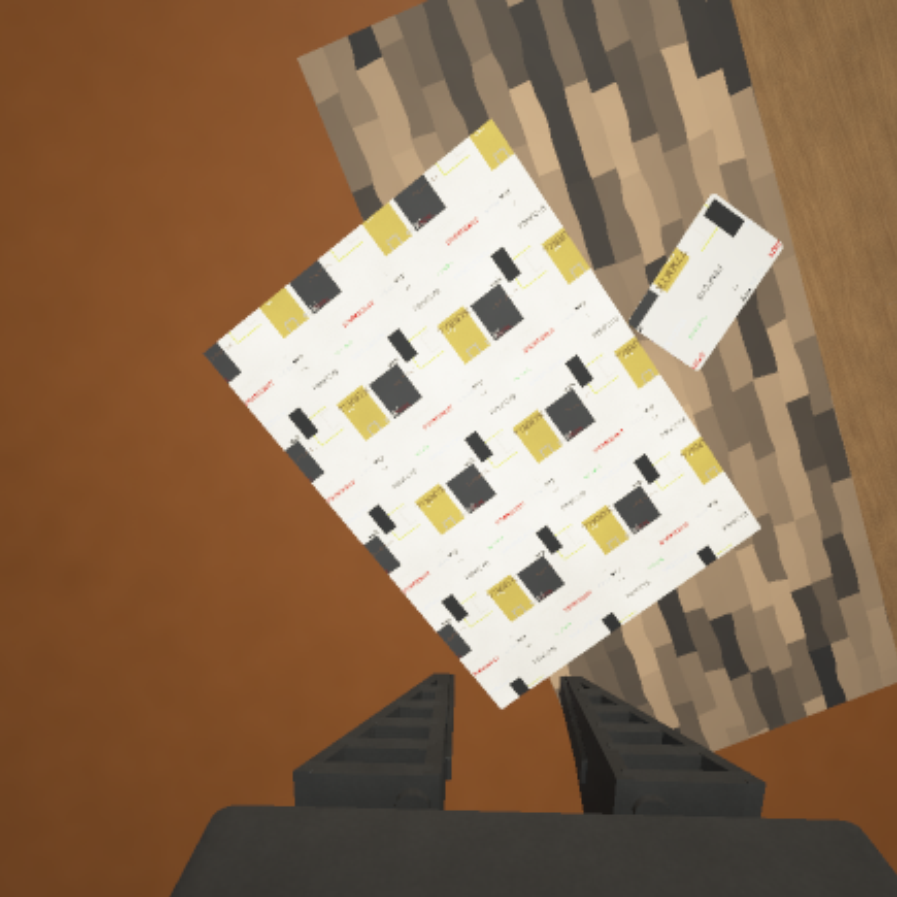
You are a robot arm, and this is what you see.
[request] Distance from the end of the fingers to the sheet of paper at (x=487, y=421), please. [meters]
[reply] around 0.255 m
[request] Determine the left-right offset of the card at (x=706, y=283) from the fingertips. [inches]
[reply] right 5.1 in
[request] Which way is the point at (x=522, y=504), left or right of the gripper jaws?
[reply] right
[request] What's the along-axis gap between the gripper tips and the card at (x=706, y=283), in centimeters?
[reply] around 26.4 cm
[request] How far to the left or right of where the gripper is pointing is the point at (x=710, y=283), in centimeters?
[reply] right 13.3 cm
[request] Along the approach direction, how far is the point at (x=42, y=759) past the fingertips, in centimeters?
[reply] around 22.7 cm
